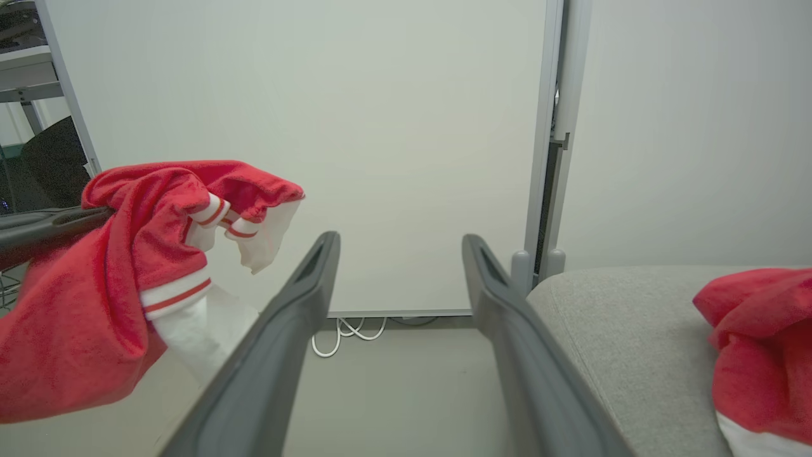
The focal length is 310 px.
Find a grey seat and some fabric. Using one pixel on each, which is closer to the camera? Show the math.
Grey seat: pixel (630, 329), depth ≈ 31.6 cm
Fabric: pixel (80, 341), depth ≈ 14.2 cm
Compare the depths: 14.2 < 31.6
Closer: fabric
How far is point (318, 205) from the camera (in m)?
0.70
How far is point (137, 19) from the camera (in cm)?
56.6
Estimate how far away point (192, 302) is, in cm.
16.7
